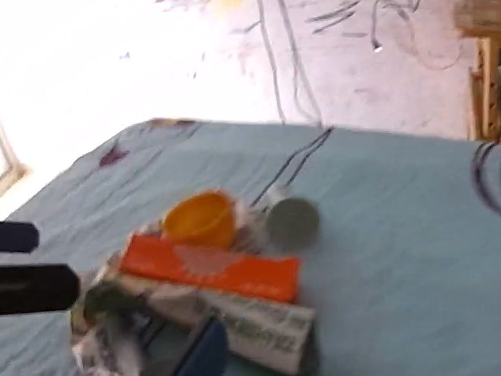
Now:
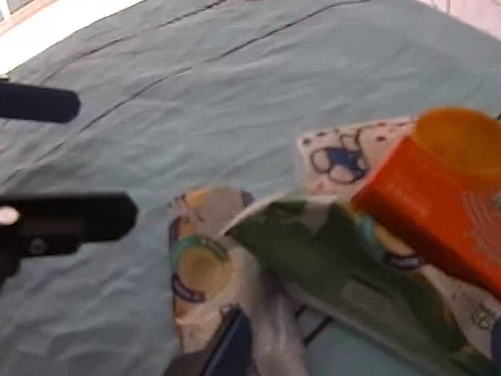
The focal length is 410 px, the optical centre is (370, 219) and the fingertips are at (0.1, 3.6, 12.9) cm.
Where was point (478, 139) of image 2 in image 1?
[205, 206]
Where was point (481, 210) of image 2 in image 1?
[196, 251]
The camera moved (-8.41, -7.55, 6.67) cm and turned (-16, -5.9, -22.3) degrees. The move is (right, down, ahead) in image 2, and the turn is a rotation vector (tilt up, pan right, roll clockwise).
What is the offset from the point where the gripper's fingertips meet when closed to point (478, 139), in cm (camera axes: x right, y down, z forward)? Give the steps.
In image 1: (205, 206)
Lens distortion: too large to triangulate
Depth by eye ≈ 14.8 cm
Right of the camera ≈ 4.1 cm
Down from the camera ≈ -3.0 cm
From the fingertips = (right, down, depth) - fingertips = (4.1, -3.0, 14.8) - (0.1, 3.6, 12.9) = (4.0, -6.6, 1.9) cm
If I closed now, would that point be between the fingertips? no
